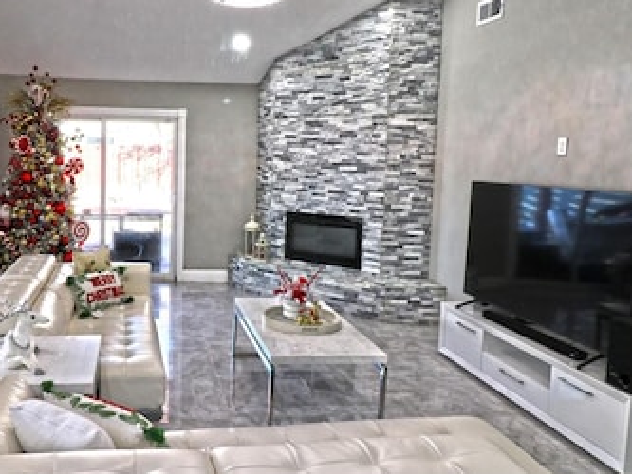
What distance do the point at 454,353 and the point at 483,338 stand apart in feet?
1.25

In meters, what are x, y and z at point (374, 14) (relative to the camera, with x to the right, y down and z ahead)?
(0.52, -2.12, 5.62)

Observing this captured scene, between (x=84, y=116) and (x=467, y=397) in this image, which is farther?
(x=84, y=116)

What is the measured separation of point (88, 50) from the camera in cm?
579

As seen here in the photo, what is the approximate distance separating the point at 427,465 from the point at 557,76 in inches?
138

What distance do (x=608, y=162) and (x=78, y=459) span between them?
3.56m

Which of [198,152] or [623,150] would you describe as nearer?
[623,150]

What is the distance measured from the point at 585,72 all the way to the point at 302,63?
9.83 feet

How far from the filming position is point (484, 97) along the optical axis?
4999 mm

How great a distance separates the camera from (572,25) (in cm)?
411

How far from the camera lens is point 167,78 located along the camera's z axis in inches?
260

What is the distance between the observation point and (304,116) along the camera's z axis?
20.7 ft

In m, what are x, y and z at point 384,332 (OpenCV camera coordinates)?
(0.55, 0.83, 5.38)

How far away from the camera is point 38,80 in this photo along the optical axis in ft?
19.1

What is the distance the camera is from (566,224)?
3827 millimetres

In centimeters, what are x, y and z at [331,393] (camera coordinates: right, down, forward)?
(7, 101, 395)

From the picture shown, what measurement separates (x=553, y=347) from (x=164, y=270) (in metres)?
4.64

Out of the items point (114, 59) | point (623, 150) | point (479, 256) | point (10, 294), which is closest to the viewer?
point (10, 294)

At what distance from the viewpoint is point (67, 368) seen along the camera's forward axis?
2.54 metres

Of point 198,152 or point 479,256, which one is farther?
point 198,152

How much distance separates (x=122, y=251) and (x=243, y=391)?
3785mm

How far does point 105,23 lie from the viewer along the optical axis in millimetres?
5344

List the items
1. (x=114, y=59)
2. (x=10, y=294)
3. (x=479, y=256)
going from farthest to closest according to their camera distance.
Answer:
(x=114, y=59)
(x=479, y=256)
(x=10, y=294)
